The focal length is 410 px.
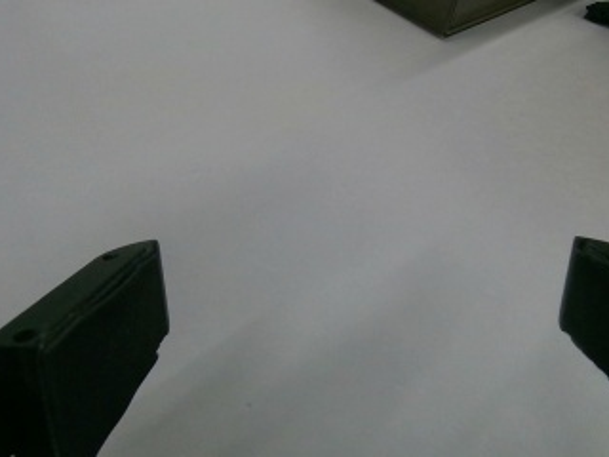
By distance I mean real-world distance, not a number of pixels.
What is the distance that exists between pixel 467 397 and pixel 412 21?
22.8 centimetres

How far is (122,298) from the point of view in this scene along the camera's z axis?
0.241 feet

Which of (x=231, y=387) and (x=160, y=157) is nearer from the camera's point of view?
(x=231, y=387)

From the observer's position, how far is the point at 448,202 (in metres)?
0.17

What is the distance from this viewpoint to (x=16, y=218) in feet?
0.50

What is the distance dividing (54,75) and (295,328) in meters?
0.18

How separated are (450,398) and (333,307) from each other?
0.144ft

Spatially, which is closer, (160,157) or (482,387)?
(482,387)

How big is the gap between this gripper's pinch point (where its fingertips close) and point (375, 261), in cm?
3.6

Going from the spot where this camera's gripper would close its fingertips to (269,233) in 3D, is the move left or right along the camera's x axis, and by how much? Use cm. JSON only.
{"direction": "left", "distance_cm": 2.7}

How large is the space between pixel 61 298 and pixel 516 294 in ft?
0.44

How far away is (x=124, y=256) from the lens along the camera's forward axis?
81 mm

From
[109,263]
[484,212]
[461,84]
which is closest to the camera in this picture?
[109,263]

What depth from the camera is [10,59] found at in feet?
0.70

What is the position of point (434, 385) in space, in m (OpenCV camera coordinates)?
(0.039, 0.047, 0.121)

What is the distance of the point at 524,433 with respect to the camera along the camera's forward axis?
0.11 metres

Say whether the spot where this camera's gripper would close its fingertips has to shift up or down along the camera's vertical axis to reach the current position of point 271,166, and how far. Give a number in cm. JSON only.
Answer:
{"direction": "up", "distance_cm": 3.3}

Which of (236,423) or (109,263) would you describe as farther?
(236,423)

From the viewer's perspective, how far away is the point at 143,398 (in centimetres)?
11.6

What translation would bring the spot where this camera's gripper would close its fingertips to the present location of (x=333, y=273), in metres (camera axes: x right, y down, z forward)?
(-0.004, 0.008, 0.031)

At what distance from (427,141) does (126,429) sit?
0.16m

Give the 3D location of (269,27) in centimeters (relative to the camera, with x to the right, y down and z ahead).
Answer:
(-2.1, -11.9, 24.5)

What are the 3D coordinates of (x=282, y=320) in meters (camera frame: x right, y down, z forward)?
(-0.007, 0.029, 0.132)

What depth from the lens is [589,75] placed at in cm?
23.2

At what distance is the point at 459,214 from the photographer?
162mm

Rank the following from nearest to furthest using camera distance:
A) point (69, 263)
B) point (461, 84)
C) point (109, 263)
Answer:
1. point (109, 263)
2. point (69, 263)
3. point (461, 84)
